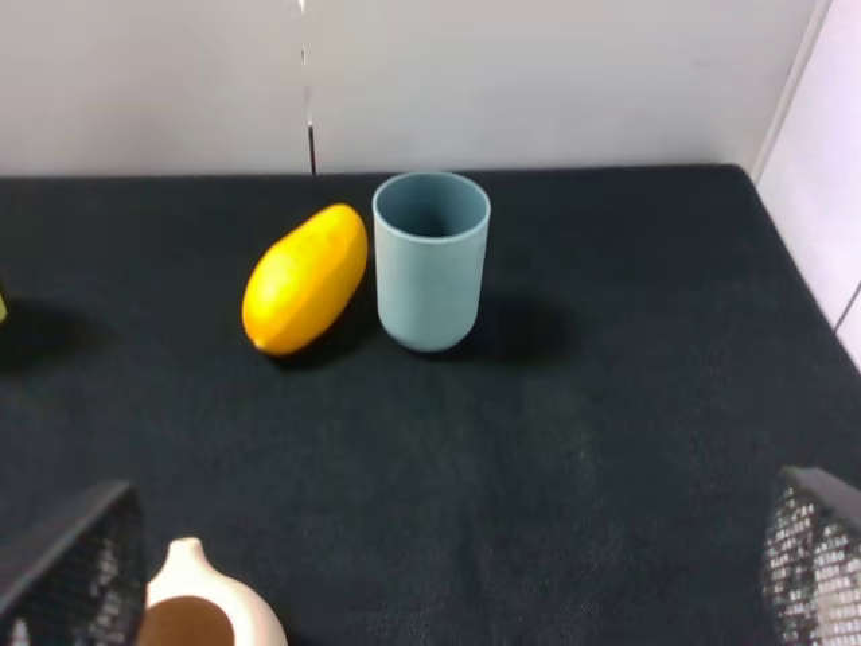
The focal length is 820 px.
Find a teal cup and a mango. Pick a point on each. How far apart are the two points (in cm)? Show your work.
Teal cup: at (431, 261), depth: about 47.8 cm
Mango: at (307, 277), depth: about 51.7 cm
Gap in the image plane: about 7.9 cm
Depth gap = 51.7 - 47.8 = 3.9 cm
Straight-line distance = sqrt(gap in the image plane^2 + depth gap^2) = sqrt(7.9^2 + 3.9^2) = 8.8 cm
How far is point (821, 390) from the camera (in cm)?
54.0
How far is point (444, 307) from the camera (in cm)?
51.0
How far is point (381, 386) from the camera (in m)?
0.522
